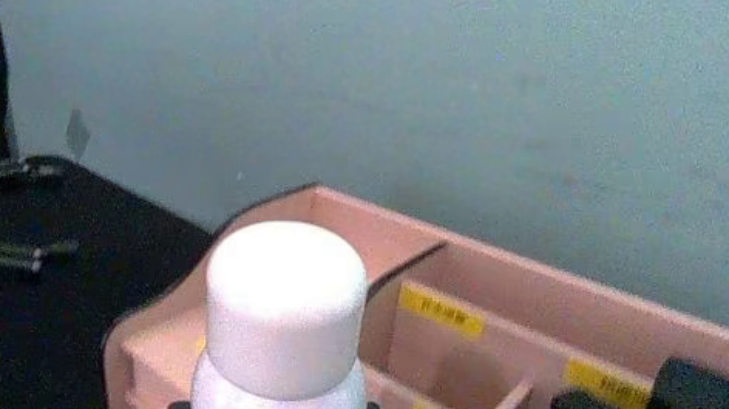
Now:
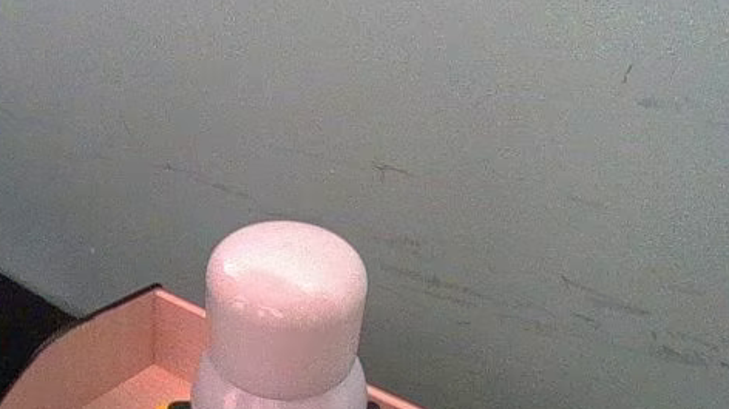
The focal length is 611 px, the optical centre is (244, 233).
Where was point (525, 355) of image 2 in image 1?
[655, 243]
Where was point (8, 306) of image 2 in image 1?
[161, 226]
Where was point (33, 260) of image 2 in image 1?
[181, 187]
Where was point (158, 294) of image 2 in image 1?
[317, 191]
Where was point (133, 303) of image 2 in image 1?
[300, 195]
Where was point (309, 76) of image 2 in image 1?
[461, 0]
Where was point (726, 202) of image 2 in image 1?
out of view
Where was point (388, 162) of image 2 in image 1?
[532, 74]
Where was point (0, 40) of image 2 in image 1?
out of view
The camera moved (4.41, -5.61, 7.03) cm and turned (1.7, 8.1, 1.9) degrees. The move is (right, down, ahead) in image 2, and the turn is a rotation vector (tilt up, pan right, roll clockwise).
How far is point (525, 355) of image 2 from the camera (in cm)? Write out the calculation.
In image 1: (655, 243)
Lens distortion: small
With the camera's turn undone = (655, 243) rotated by (-1.7, -8.1, -1.9) degrees = (540, 248)
Parallax in y = 248 - 355 = -107 px
Pixels from centre = 248 - 233 = 15 px
Depth = (focal length × move down - pixels from centre × move ahead) / parallax = (611 × (-5.61) - 15 × 7.03) / (-107) = (-3427.71 - 105.45) / (-107) = -3533.16 / (-107) = 33.0 cm
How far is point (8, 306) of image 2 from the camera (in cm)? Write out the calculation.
In image 1: (161, 226)
Lens distortion: small
With the camera's turn undone = (161, 226) rotated by (-1.7, -8.1, -1.9) degrees = (71, 249)
Parallax in x = 71 - 8 = 63 px
Pixels from centre = 71 - 244 = -173 px
Depth = (focal length × move right - pixels from centre × move ahead) / parallax = (611 × 4.41 - (-173) × 7.03) / 63 = (2694.51 - (-1216.19)) / 63 = 3910.7 / 63 = 62.1 cm
